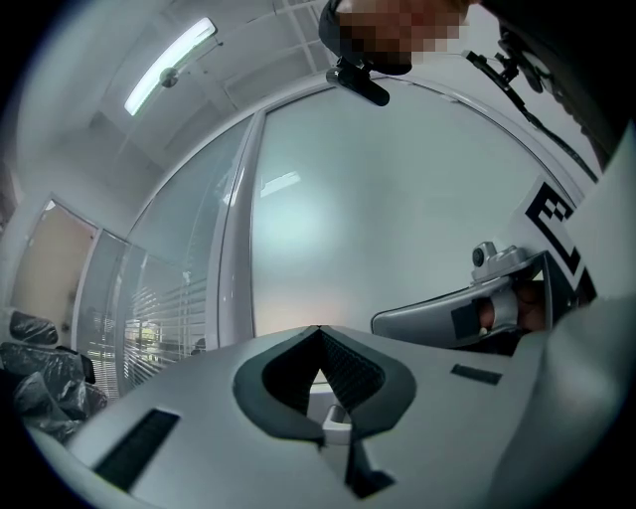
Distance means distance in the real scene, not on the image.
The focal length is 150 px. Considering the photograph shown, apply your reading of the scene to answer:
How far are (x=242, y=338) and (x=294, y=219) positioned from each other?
23.5 centimetres

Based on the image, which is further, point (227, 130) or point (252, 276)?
point (227, 130)

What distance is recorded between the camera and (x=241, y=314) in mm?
217

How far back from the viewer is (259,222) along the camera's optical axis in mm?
326

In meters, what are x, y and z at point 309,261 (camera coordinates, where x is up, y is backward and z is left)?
(-0.013, -0.254, 0.015)

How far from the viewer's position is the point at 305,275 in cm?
24.7

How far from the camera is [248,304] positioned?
0.783ft

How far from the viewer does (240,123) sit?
2.342 ft

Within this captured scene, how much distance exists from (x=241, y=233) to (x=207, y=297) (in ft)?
0.461

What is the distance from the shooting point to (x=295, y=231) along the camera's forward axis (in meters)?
0.287

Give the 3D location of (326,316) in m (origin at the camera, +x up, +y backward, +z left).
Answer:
(-0.093, -0.214, -0.012)

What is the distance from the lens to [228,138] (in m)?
0.657

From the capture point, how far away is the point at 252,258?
294 mm

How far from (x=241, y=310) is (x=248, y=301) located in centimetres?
2.3

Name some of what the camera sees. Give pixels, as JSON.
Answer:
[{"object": "door pane", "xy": [397, 219]}]

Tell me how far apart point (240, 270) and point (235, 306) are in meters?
0.065

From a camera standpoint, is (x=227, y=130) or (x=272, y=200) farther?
(x=227, y=130)
